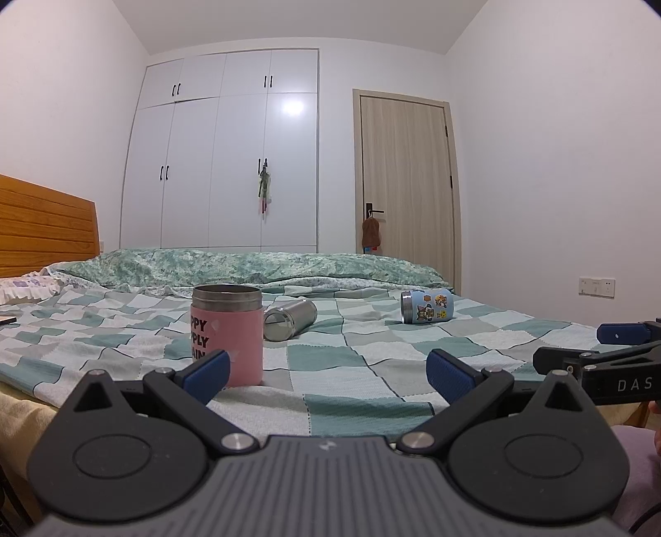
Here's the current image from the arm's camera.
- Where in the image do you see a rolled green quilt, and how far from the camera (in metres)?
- (256,266), 1.21 m
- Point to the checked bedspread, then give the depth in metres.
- (330,355), 0.44 m
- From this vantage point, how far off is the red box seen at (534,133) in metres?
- There isn't a red box in this view.
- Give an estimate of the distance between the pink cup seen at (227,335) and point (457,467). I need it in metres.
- 0.27 m
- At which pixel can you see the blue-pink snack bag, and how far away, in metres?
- This photo doesn't show any blue-pink snack bag.
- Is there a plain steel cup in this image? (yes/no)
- Yes
